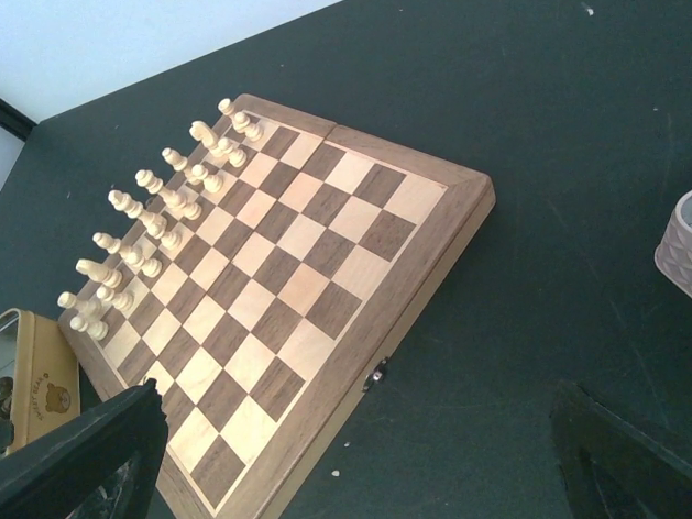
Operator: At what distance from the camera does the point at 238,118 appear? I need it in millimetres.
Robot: around 376 millimetres
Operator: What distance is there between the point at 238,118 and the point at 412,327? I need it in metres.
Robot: around 0.237 metres
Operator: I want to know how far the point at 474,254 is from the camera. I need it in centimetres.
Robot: around 28.4 centimetres
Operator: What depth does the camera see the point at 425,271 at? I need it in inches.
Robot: around 10.5 inches
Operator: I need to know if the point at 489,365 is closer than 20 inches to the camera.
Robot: yep
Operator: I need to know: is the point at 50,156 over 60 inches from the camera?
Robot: nope
